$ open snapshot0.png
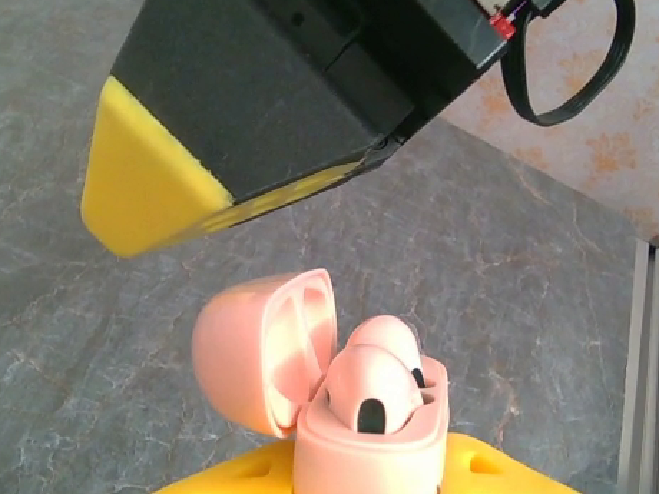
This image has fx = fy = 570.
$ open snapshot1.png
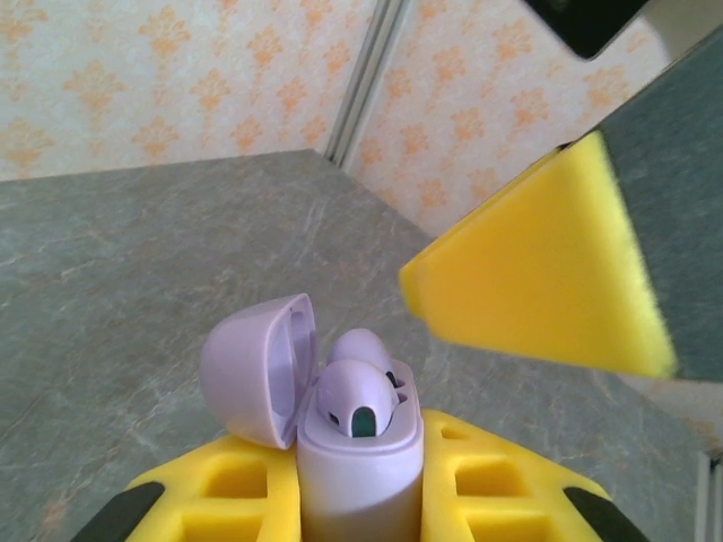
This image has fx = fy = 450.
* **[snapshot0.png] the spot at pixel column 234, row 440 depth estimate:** 29.0 cm
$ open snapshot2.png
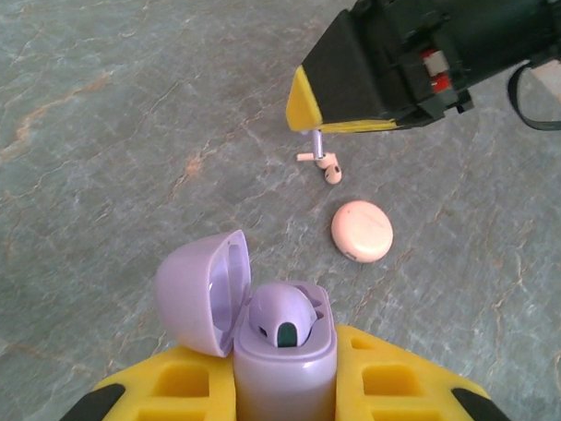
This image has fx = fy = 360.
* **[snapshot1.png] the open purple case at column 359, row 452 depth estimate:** 6.2 cm
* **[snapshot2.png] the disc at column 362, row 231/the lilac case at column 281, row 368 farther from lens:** the disc
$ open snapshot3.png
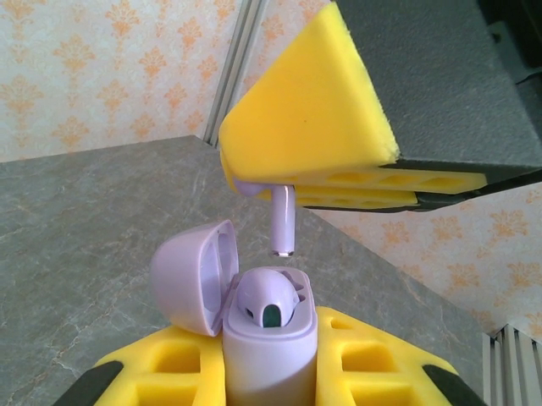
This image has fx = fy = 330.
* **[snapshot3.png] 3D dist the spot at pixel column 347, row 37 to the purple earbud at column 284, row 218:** 4.4 cm
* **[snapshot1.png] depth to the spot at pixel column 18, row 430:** 28.0 cm
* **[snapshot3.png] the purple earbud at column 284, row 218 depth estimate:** 8.7 cm
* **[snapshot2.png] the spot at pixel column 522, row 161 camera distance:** 42.7 cm
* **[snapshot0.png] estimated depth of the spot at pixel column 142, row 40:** 11.7 cm
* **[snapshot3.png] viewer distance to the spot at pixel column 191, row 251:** 6.7 cm
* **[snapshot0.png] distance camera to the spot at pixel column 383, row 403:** 6.9 cm
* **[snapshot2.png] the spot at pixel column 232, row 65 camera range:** 33.8 cm
